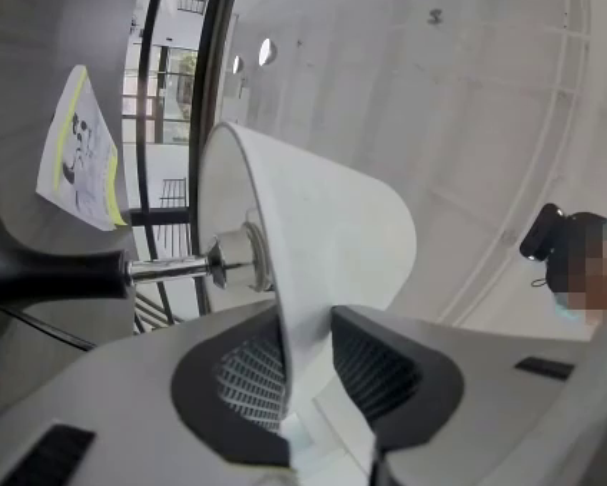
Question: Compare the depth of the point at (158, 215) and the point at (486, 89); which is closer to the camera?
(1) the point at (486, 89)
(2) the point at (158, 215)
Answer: (2)

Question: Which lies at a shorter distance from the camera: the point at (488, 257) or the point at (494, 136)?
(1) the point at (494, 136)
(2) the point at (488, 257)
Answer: (1)

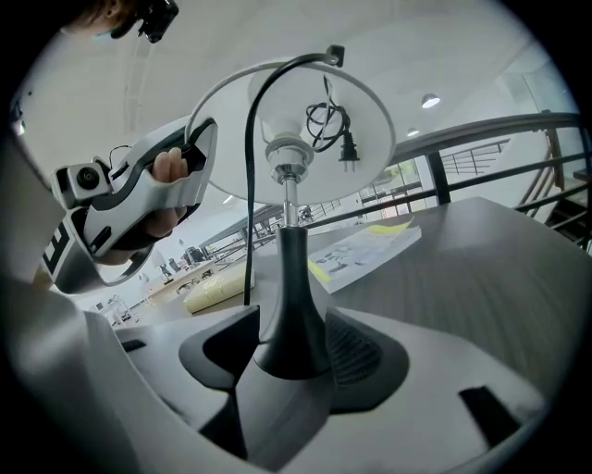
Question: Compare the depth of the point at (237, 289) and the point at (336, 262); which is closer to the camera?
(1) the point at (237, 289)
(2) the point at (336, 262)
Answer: (2)

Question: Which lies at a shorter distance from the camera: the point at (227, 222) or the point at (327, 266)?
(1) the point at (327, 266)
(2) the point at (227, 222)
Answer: (1)

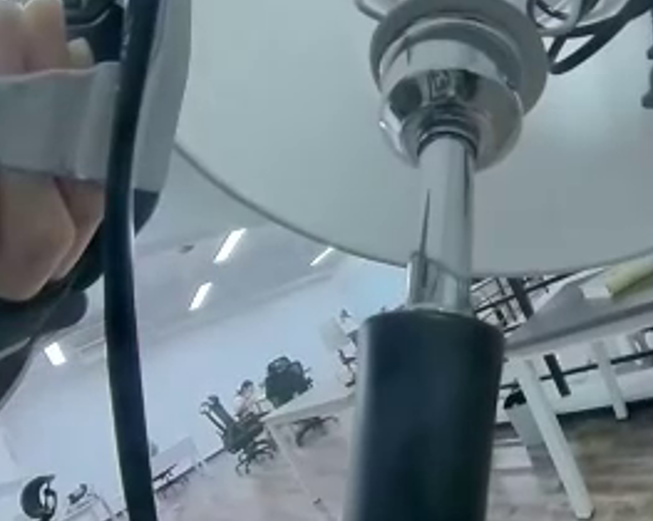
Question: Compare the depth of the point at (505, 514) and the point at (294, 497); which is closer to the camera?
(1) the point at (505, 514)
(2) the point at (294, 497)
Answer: (1)

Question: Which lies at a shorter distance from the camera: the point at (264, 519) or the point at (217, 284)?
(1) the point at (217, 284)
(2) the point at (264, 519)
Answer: (2)

